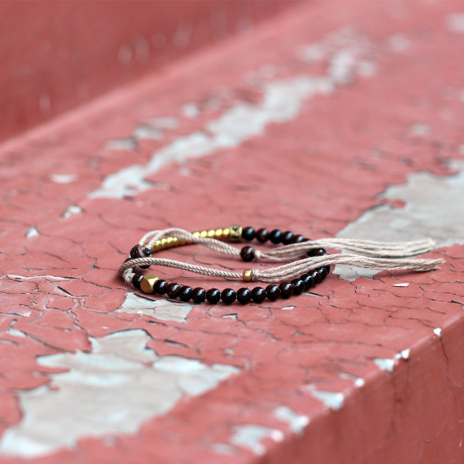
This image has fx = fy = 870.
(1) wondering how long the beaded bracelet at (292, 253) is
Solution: 4.0 in.
